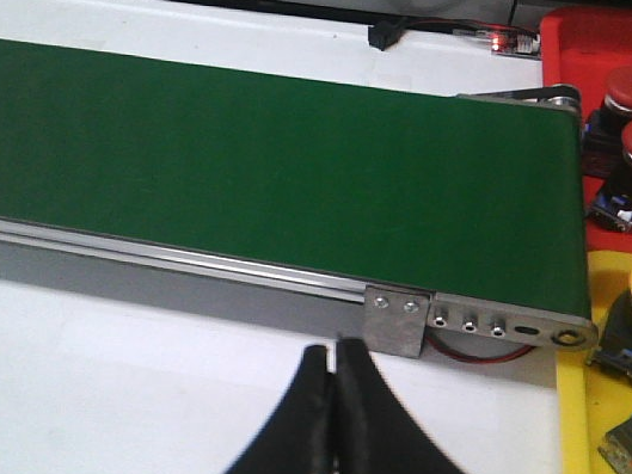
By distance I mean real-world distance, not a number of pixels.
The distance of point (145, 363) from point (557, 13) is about 42.6 cm.
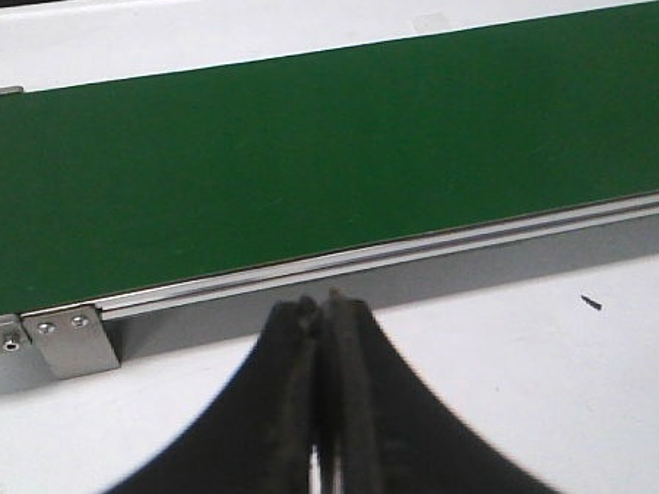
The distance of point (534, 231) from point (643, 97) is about 12.0 cm.
